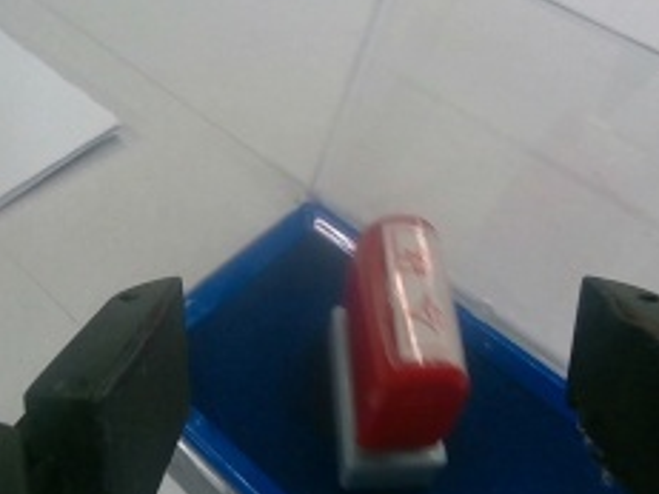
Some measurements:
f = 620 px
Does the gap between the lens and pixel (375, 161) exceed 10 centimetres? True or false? true
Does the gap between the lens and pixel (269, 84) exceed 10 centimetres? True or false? true
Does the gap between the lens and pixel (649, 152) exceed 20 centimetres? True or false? true
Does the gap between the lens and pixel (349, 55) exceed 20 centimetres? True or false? true
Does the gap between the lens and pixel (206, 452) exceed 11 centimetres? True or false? true
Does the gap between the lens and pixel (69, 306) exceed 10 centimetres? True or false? true
